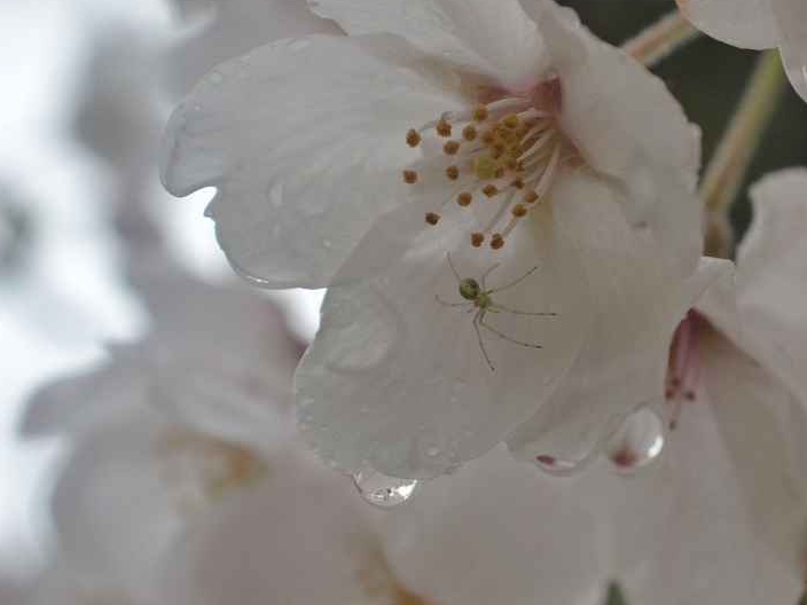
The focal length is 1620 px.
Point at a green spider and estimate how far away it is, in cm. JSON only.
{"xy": [487, 305], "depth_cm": 8.2}
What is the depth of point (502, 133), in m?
0.09
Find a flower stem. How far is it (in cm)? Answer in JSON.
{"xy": [739, 151], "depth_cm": 9.1}
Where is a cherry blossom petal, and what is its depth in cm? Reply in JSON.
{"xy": [435, 352], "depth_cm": 8.1}
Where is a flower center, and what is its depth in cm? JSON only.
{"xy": [493, 157], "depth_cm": 8.9}
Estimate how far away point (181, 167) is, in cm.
7.8
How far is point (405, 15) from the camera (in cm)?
7.9
